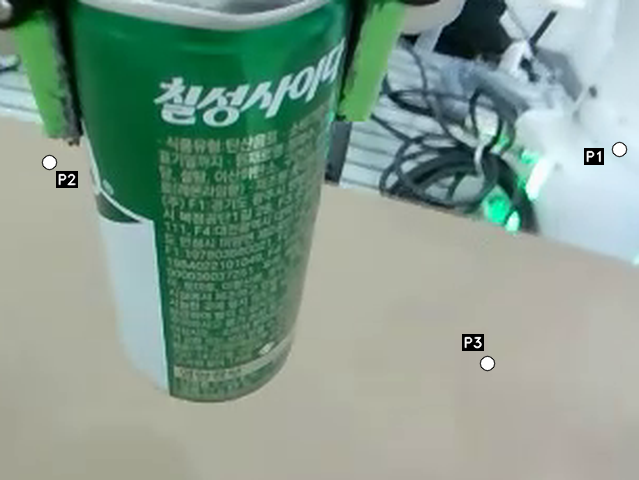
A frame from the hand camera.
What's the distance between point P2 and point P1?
45.8 cm

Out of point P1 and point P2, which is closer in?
point P2

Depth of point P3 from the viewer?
39.2 cm

